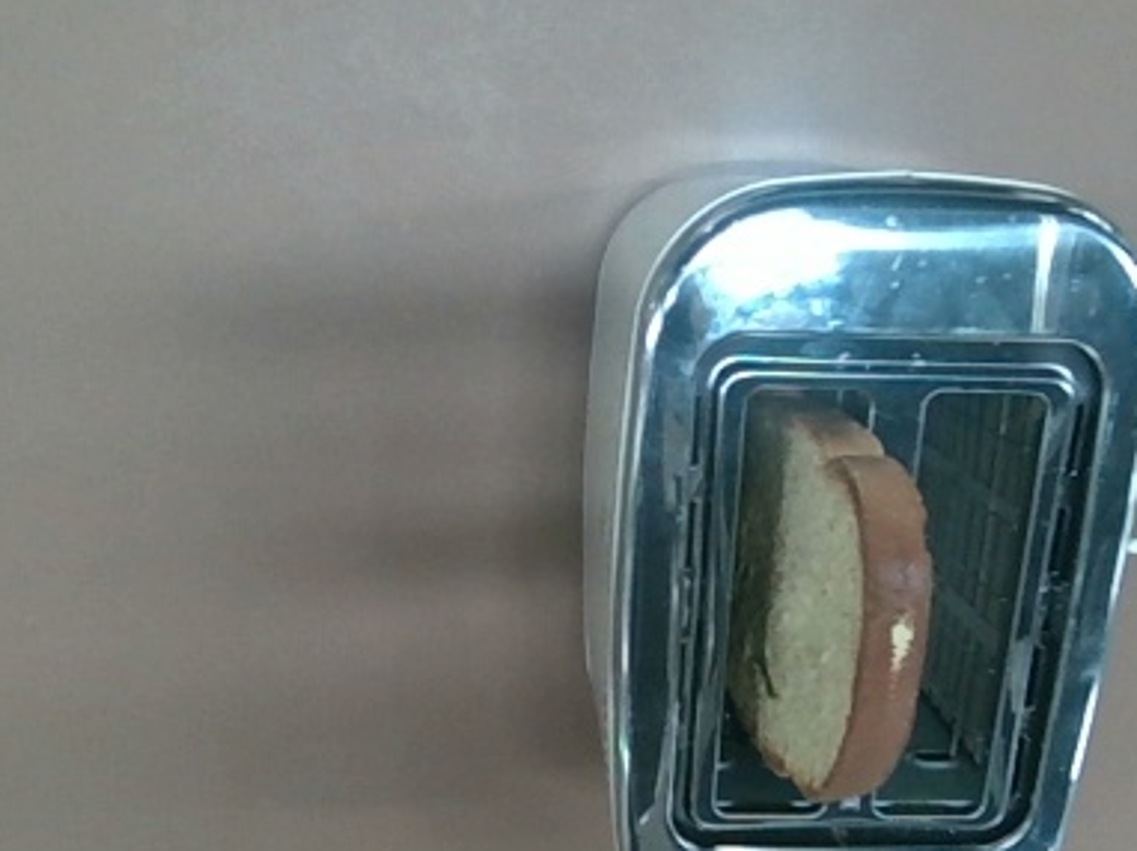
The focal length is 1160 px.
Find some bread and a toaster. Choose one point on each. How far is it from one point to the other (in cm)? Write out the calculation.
Bread: pixel (828, 623), depth ~ 31.4 cm
Toaster: pixel (968, 313), depth ~ 32.1 cm
Difference across the image ~ 9.5 cm
Depth difference = 32.1 - 31.4 = 0.7 cm
Straight-line distance = sqrt(difference across the image**2 + depth difference**2) = sqrt(9.5**2 + 0.7**2) = 9.5 cm
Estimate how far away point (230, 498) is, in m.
0.525
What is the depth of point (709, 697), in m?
0.357
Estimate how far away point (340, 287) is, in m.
0.497
